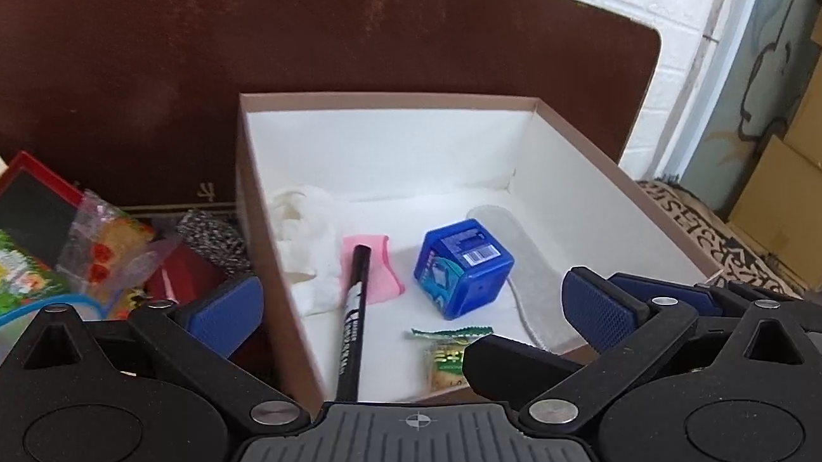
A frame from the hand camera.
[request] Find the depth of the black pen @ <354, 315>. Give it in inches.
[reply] about 12.9in
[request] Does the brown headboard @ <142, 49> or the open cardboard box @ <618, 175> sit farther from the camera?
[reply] the open cardboard box
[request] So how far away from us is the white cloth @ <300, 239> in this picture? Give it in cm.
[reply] about 34.7cm
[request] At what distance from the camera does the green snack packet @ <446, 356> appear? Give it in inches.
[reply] about 12.2in
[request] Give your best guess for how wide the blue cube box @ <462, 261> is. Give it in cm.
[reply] about 7.2cm
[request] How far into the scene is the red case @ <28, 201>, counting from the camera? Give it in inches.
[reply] about 10.2in
